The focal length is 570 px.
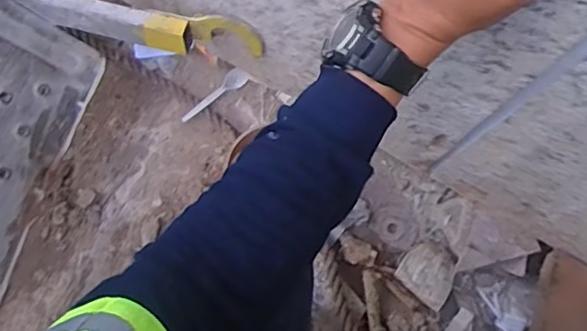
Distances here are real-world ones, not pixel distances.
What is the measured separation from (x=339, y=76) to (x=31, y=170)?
51.4 cm

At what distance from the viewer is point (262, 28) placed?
68.8 cm

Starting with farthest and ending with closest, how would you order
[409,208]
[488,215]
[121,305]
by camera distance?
[409,208], [488,215], [121,305]

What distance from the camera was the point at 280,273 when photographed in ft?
1.328

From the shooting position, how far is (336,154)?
1.285 ft

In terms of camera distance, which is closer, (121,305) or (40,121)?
(121,305)

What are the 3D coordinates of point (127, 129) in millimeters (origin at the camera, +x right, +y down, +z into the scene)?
(-271, -59, 921)

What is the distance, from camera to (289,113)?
0.405 metres

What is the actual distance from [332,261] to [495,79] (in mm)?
428

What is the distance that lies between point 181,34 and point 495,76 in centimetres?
37.6

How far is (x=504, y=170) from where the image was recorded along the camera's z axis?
68.6cm

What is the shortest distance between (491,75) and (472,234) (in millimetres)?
356

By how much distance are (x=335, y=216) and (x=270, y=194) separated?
0.180 ft

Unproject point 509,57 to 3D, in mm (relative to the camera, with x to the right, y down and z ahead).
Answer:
(176, -90, 479)

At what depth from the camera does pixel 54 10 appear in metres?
0.713

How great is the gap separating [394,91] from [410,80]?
14mm

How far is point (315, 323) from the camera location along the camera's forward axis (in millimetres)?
844

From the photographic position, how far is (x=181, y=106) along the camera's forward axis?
928 mm

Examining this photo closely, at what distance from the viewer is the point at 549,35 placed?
428 mm

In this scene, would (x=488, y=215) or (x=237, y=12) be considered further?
(x=488, y=215)

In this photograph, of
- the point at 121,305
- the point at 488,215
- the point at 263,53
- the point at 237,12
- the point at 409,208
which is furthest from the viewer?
the point at 409,208

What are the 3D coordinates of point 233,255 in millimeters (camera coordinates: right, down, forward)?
(-39, 56, 373)
